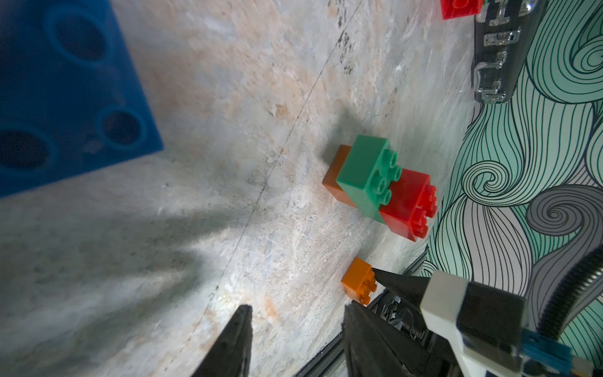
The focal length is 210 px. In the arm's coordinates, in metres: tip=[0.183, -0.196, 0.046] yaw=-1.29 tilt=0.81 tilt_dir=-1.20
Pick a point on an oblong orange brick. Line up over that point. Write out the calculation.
Oblong orange brick: pixel (358, 280)
Where the gripper would land: (247, 267)
Offset right in the picture ≈ 0.117 m
Offset up in the picture ≈ -0.082 m
Picture right, in the arm's axes = (cos(yaw), sin(yaw)) = (cos(-1.29), sin(-1.29)) = (0.277, -0.961)
Picture up, in the arm's axes = (-sin(yaw), cos(yaw)) = (0.961, 0.277)
Move = offset right · picture right + offset up · picture up = 0.117 · (0.277, -0.961) + (-0.082) · (0.961, 0.277) = (-0.046, -0.135) m
Target = tip + move = (0.183, -0.196) + (-0.046, -0.135) = (0.137, -0.331) m
Length of the move = √((-0.046)² + (-0.135)²) = 0.143 m
Lined up to begin with (within 0.02 m)? 0.143 ≥ 0.02, so no
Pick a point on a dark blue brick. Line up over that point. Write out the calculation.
Dark blue brick: pixel (65, 98)
Where the gripper would land: (247, 267)
Offset right in the picture ≈ -0.048 m
Offset up in the picture ≈ 0.083 m
Picture right, in the arm's axes = (cos(yaw), sin(yaw)) = (cos(-1.29), sin(-1.29)) = (0.277, -0.961)
Picture up, in the arm's axes = (-sin(yaw), cos(yaw)) = (0.961, 0.277)
Move = offset right · picture right + offset up · picture up = -0.048 · (0.277, -0.961) + 0.083 · (0.961, 0.277) = (0.066, 0.069) m
Target = tip + move = (0.183, -0.196) + (0.066, 0.069) = (0.249, -0.127) m
Length of the move = √(0.066² + 0.069²) = 0.095 m
Lined up to begin with (within 0.02 m)? 0.095 ≥ 0.02, so no
